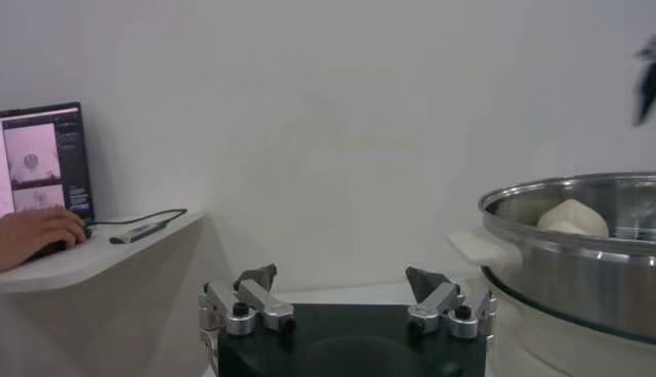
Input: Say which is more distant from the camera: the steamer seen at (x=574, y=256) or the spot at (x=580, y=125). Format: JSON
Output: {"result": "spot at (x=580, y=125)"}
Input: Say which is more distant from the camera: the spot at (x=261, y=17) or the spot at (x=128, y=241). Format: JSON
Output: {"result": "spot at (x=261, y=17)"}
